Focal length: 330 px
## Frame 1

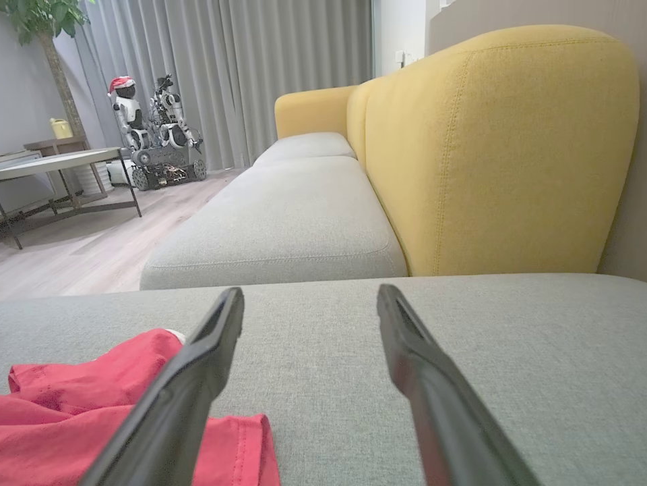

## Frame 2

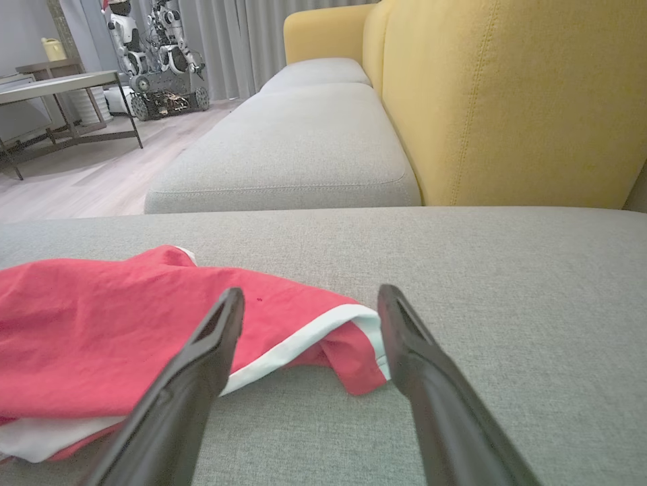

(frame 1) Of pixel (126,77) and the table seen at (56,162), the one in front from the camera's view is the table seen at (56,162).
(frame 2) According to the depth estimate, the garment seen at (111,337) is 19.9 cm from the camera.
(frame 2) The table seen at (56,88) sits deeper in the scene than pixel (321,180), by 113.7 cm.
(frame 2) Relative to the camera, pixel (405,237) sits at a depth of 36.3 cm.
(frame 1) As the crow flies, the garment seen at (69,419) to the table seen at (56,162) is 221.4 cm.
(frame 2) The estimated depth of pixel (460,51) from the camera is 50.9 cm.
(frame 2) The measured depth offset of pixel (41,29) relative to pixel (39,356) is 251.5 cm.
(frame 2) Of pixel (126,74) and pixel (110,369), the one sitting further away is pixel (126,74).
